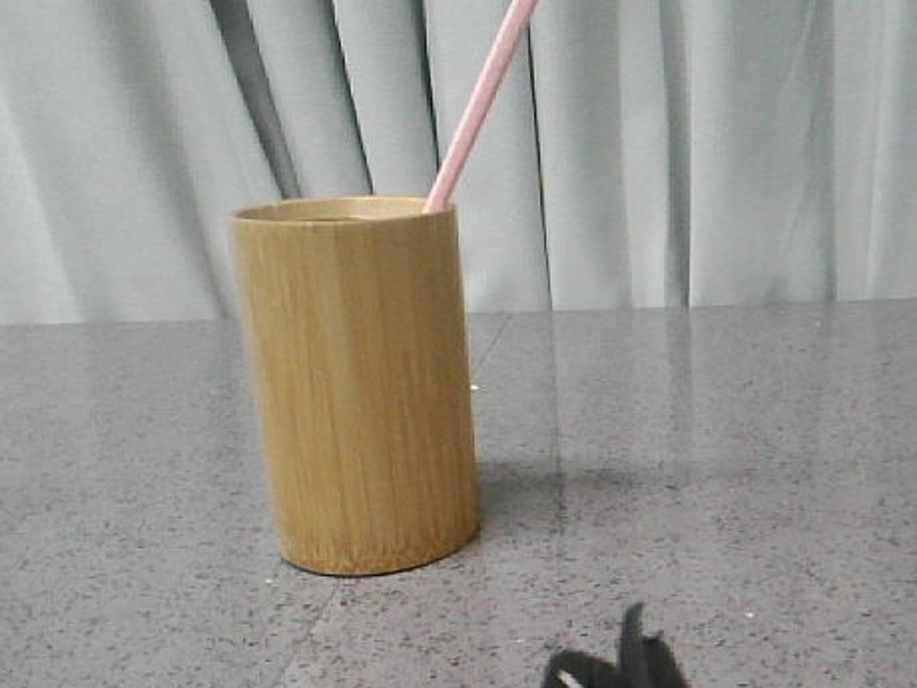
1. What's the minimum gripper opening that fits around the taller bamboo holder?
To grasp the taller bamboo holder, the gripper must open about 76 millimeters.
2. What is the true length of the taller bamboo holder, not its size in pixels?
The overall length of the taller bamboo holder works out to 150 millimeters.
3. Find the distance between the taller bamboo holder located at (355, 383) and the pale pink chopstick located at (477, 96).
The Euclidean distance from the taller bamboo holder to the pale pink chopstick measures 110 millimeters.
